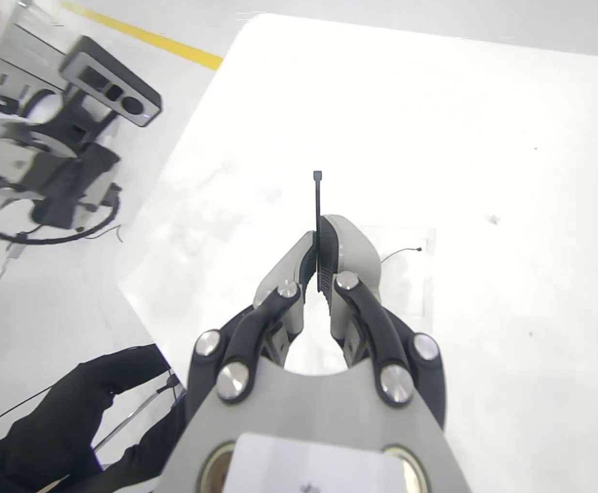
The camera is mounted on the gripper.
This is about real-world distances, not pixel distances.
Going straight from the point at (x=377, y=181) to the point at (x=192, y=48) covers 224.1 centimeters.
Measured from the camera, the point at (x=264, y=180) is 32.8 centimeters away.
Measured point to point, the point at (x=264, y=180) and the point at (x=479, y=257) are 28.8 centimeters apart.
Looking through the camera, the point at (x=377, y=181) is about 25.3 centimeters away.
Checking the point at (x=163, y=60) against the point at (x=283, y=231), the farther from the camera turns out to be the point at (x=163, y=60).
